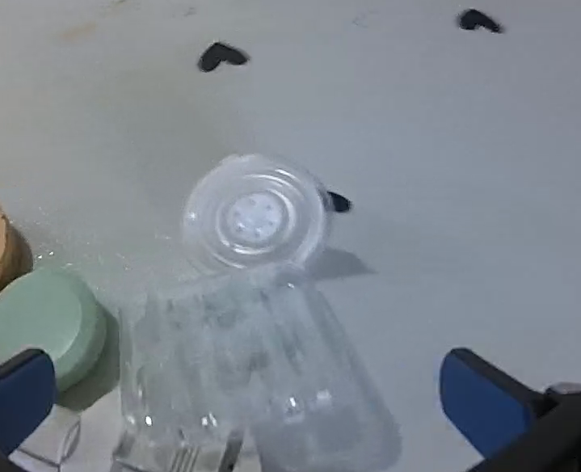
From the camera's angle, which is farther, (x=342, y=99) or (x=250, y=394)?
(x=342, y=99)

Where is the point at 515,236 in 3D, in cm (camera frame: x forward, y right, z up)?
(24.8, 9.8, -0.1)

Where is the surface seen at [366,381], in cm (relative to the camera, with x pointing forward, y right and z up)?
(21.3, 2.8, -5.3)

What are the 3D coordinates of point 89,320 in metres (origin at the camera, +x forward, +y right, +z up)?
(0.209, -0.073, -0.031)

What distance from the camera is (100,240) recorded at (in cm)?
24.9

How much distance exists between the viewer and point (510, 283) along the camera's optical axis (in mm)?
235

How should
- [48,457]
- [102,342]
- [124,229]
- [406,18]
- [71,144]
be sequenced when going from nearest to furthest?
[48,457]
[102,342]
[124,229]
[71,144]
[406,18]

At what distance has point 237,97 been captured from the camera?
298mm

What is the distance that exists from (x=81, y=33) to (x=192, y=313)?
0.679 ft

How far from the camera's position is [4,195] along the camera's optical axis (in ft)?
0.86

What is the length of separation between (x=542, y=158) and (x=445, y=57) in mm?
83

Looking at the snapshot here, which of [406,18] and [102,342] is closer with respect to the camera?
[102,342]

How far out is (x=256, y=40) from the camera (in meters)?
0.33

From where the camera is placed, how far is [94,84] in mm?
307

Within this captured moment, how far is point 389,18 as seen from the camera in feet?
1.11

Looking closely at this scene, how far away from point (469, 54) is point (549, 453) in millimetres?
286

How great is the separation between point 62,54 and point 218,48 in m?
0.09

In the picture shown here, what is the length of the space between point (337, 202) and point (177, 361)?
0.318 ft

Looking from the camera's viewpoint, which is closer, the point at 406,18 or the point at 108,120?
the point at 108,120

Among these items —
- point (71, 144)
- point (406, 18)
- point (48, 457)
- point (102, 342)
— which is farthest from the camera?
point (406, 18)

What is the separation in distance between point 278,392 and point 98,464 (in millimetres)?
69

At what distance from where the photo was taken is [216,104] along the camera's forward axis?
0.29 metres

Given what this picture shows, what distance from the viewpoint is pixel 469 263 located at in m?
0.24
